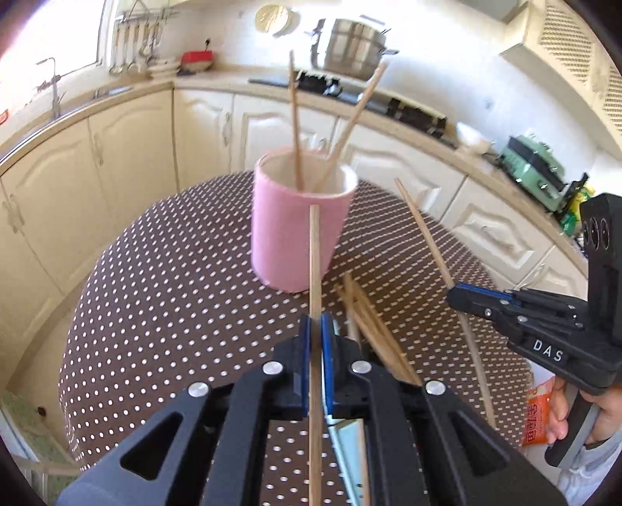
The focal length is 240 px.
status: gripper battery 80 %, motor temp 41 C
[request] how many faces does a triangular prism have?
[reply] A triangular prism has five faces.
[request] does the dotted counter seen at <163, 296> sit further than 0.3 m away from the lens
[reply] nope
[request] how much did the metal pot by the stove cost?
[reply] Can't tell from a photo
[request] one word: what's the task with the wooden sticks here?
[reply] Sorting
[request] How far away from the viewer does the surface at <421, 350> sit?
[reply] ~0.210 m
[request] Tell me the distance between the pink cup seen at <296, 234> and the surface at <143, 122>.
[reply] ~1.066 m
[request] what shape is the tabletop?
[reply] Round
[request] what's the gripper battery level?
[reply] The gripper battery is at 80 %.
